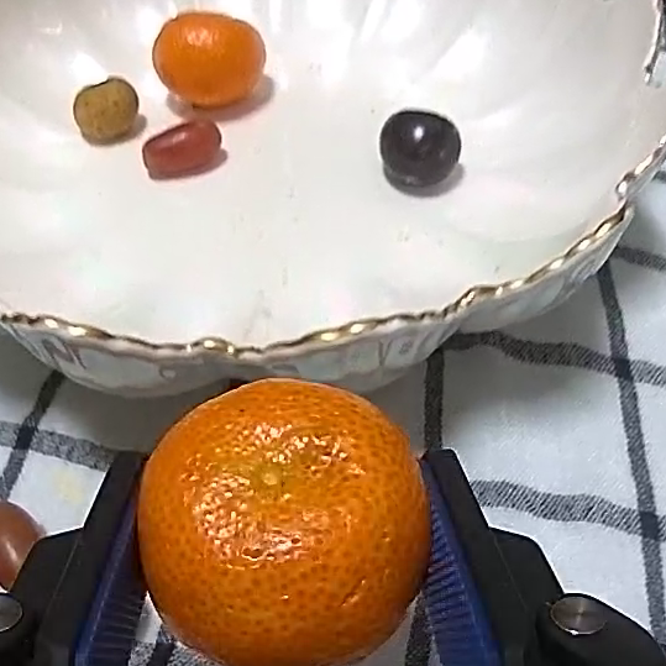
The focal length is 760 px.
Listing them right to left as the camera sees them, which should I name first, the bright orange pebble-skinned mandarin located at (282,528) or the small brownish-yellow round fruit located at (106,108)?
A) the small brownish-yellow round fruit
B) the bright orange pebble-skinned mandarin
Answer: B) the bright orange pebble-skinned mandarin
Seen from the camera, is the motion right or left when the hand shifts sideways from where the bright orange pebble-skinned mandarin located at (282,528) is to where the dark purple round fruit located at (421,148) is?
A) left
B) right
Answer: B) right
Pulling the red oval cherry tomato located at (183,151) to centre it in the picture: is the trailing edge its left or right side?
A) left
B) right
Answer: A) left
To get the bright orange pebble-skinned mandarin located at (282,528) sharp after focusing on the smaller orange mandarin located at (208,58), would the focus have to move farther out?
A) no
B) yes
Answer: A) no
